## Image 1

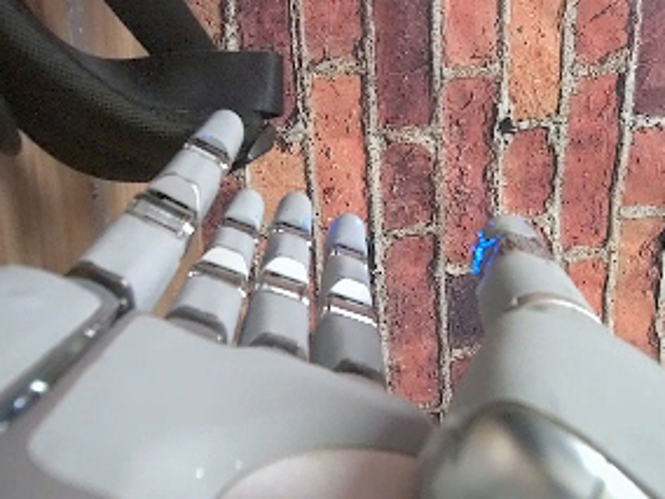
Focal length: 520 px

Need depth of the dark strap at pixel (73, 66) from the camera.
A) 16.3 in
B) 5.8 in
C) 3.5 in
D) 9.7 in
B)
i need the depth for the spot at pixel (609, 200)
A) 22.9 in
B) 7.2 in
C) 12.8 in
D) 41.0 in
A)
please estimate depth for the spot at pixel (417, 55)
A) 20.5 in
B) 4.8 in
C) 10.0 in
A)
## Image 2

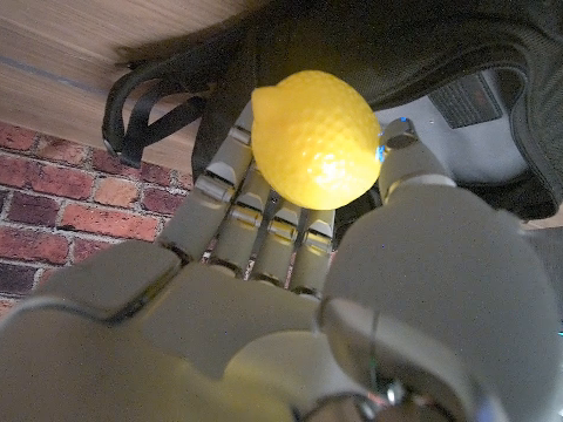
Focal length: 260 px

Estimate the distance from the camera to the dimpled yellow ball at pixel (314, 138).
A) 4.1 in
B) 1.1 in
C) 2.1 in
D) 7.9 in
A)
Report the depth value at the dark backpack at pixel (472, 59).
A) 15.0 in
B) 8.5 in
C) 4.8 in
C)
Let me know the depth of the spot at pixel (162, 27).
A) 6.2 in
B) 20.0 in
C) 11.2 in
C)
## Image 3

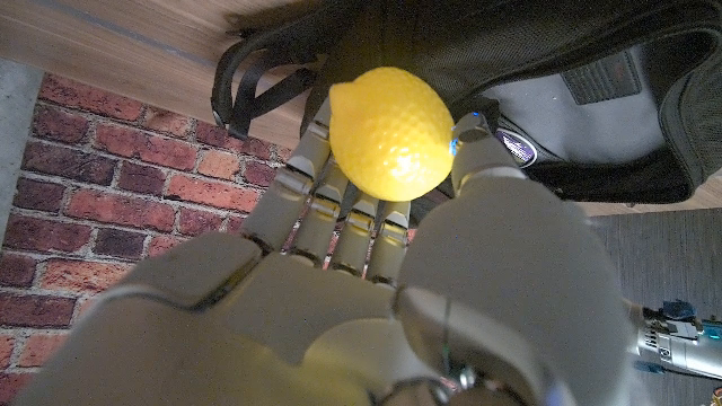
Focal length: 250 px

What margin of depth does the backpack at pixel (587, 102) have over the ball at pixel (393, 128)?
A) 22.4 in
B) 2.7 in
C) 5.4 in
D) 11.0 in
C)
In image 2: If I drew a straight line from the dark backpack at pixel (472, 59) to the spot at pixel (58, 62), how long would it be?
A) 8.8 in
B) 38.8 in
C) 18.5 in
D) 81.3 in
C)
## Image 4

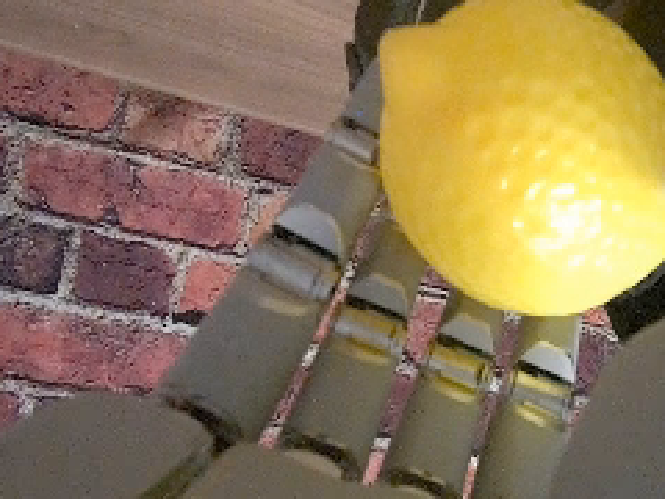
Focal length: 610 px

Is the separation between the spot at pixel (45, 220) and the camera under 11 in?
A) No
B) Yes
A)
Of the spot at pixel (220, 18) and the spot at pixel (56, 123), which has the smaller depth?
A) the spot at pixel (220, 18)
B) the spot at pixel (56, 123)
A)
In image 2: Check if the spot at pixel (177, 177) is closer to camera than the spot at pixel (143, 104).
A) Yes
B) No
B)
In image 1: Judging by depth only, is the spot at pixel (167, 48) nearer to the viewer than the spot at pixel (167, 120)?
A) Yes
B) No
B)
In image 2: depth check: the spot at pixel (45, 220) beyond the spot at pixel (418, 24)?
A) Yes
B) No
A)
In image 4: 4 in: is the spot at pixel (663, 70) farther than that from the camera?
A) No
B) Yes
B)
